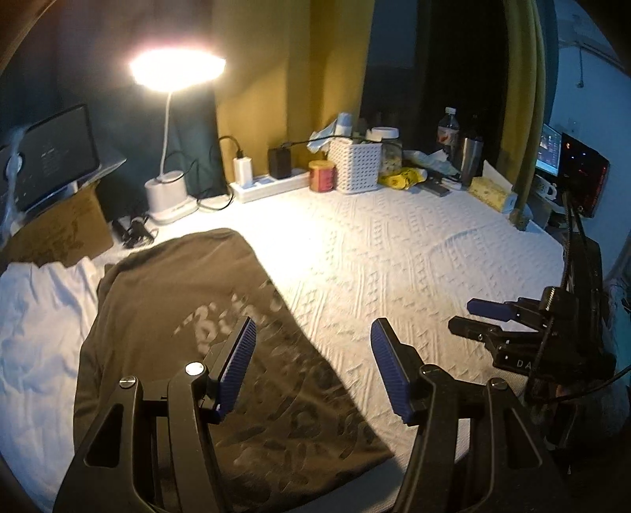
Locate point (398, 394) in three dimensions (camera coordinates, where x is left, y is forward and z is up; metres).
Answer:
(-0.030, 0.072, -0.047)

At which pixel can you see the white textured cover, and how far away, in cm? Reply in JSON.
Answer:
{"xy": [394, 268], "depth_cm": 32.3}

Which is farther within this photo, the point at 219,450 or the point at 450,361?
the point at 450,361

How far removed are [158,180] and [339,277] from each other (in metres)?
0.392

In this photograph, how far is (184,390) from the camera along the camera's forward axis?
60 millimetres

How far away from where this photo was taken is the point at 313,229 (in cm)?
39.7

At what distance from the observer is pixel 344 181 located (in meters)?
0.498

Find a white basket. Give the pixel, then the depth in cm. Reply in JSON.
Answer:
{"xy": [357, 166], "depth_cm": 47.7}

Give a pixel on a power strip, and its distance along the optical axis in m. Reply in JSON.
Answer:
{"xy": [272, 184], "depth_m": 0.488}

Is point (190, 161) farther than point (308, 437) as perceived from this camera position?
Yes

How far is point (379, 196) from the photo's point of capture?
1.667 ft

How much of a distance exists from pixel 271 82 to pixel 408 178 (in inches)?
14.82

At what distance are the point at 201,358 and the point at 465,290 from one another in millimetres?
334

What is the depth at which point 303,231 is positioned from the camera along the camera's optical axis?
391 mm

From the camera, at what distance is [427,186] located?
1.818 ft

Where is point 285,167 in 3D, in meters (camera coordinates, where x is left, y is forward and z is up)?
(0.060, 0.498, 0.202)

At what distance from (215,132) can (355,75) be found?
319 mm

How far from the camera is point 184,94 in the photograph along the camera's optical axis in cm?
32.7

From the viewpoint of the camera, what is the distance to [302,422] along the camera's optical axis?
15.7 cm

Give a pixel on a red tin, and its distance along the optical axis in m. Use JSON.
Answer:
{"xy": [321, 176], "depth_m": 0.495}

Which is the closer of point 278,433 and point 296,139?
point 278,433

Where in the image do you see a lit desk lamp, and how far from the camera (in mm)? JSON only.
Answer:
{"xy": [169, 193], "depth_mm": 412}

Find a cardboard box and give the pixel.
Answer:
(59, 233)
